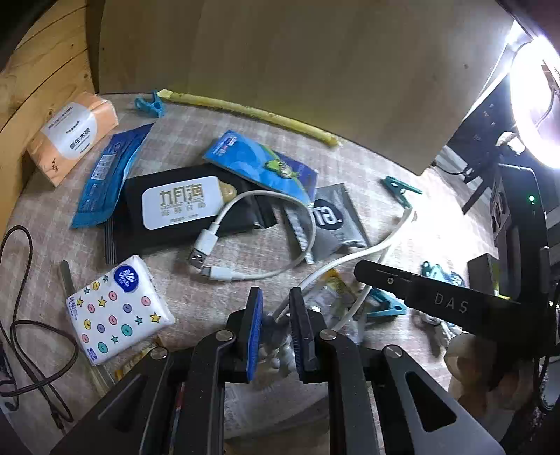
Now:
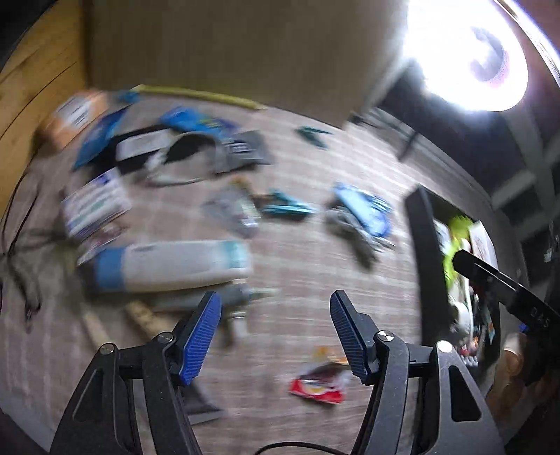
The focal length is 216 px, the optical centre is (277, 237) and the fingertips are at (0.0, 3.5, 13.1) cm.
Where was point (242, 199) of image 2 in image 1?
[343, 307]
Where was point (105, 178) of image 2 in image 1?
[132, 274]
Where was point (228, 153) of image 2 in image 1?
[313, 228]
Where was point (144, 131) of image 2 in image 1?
[181, 174]
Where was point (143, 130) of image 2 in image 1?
[179, 172]
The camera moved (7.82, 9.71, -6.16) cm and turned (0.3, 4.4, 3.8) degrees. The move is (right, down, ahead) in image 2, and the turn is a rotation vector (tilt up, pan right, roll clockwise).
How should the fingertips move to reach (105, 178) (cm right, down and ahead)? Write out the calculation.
In image 1: (132, 274)
Lens distortion: too large to triangulate
Depth ≈ 16.7 cm
Right of the camera ≈ -18.1 cm
Down from the camera ≈ -6.2 cm
From the fingertips = (right, down, depth) − fingertips = (-18.1, -6.2, 16.7) − (0.0, 3.5, 13.1) = (-18.1, -9.7, 3.6) cm
If I closed now, would that point be between the fingertips? no
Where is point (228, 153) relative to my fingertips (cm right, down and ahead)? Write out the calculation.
In image 1: (313, 228)
Lens distortion: too large to triangulate
Depth ≈ 25.1 cm
Right of the camera ≈ -6.2 cm
Down from the camera ≈ -10.5 cm
From the fingertips = (right, down, depth) − fingertips = (-6.2, -10.5, 25.1) − (0.0, 3.5, 13.1) = (-6.2, -14.0, 12.0) cm
If I closed now, would that point be between the fingertips? no
